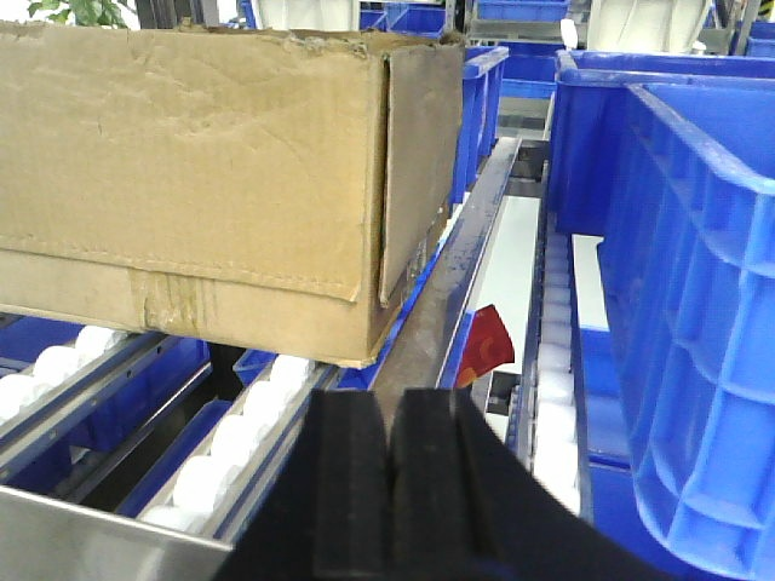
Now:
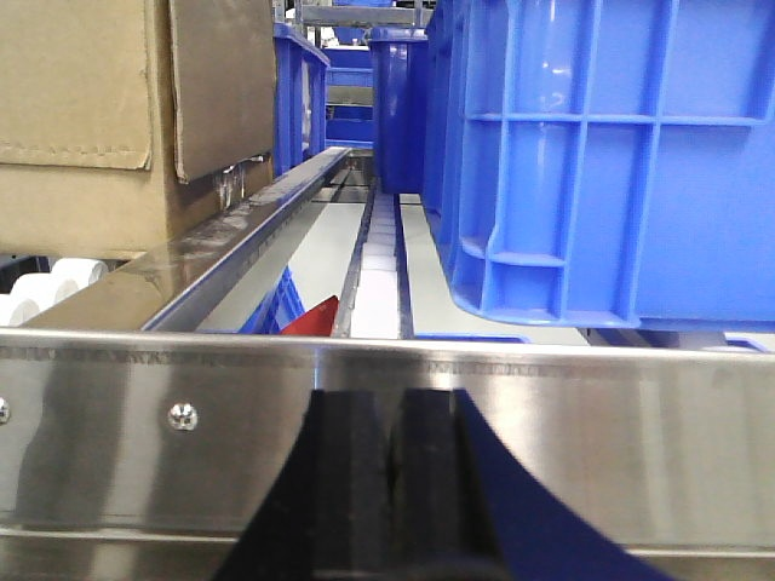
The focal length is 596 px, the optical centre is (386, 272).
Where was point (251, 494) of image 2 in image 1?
out of view
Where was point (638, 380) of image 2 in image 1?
out of view
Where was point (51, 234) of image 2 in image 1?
[273, 338]
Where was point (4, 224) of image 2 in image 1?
[237, 326]
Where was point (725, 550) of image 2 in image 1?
out of view
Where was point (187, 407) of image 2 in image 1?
out of view
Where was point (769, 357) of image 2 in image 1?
out of view
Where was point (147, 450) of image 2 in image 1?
out of view
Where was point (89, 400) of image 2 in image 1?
out of view
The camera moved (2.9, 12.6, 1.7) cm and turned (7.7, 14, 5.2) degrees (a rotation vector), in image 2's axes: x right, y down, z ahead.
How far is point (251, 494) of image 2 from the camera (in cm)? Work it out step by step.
Same point in image 1: out of view, so can't triangulate
Depth ~ 19.1 cm
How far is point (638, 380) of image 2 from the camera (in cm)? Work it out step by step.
Same point in image 1: out of view, so can't triangulate
Depth ~ 18.9 cm
